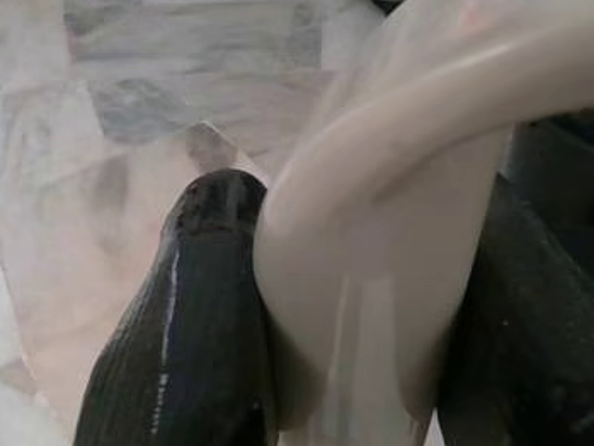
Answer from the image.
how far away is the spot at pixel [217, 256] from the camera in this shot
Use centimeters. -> ~7.2 centimeters
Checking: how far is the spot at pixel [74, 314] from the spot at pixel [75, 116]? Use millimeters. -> ~466 millimeters
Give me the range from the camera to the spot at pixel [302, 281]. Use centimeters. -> ~6.4 centimeters
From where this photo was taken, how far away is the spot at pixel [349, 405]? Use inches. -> ~3.0 inches
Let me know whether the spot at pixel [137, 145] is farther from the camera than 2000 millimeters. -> no
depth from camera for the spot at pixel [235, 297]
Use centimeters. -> ~6.6 centimeters
